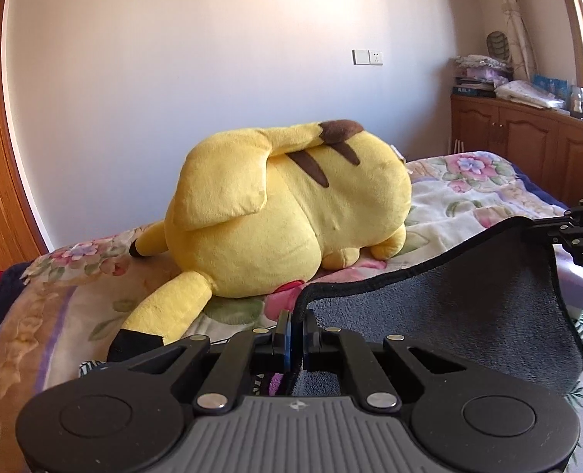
Prompt: Depth to the wooden cabinet @ x=528, y=138, please. Use centimeters. Roughly is fine. Leave out the unit.
Response: 98

Prompt: Depth estimate for the floral bedspread @ x=470, y=191, please. Use centimeters. Roughly is fine. Leave out the unit.
Response: 62

Prompt: Give an estimate of the distance between the large yellow plush toy @ x=288, y=210 and the floral bedspread @ x=470, y=191. Use centimeters. Roughly is fine. Leave out the unit.
Response: 52

Prompt: please estimate depth for the large yellow plush toy @ x=288, y=210
Use centimeters. Roughly is fine. Leave out the unit.
Response: 37

Prompt: What's the z-distance of the surface at x=203, y=90 from the camera (centimeters)? Roughly is fine. Leave out the unit.
Response: 116

Prompt: Depth reading at the surface at x=241, y=91 (centimeters)? Roughly is fine. Leave out the unit.
Response: 121

